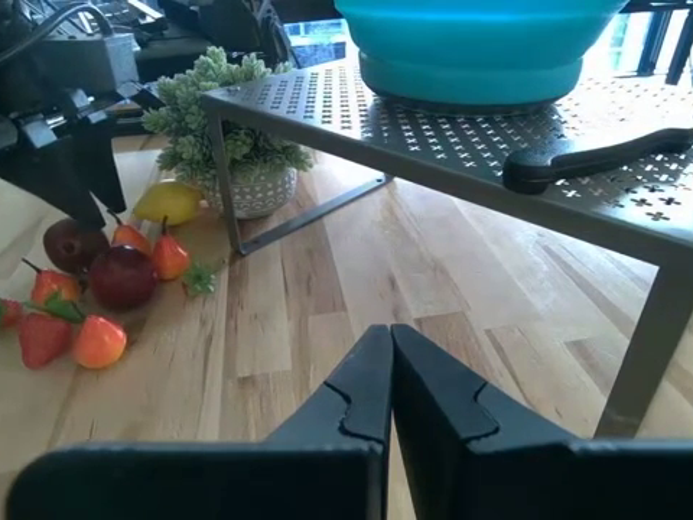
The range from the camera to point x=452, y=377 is three inches.
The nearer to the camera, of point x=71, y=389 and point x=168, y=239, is point x=71, y=389.
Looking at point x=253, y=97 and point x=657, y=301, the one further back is point x=253, y=97.
